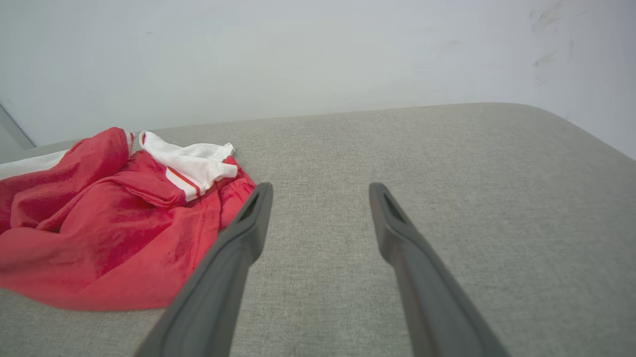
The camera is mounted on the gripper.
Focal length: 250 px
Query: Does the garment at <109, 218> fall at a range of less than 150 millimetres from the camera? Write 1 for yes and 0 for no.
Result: 0
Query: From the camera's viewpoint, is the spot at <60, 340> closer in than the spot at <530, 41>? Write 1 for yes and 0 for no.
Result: 1
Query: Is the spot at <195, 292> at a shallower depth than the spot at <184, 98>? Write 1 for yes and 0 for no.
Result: 1
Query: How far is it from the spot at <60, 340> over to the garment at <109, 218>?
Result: 90 millimetres
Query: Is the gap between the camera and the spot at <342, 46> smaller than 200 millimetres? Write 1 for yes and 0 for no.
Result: 0
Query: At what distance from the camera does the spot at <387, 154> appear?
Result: 284 millimetres
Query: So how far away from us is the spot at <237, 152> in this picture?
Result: 324 millimetres
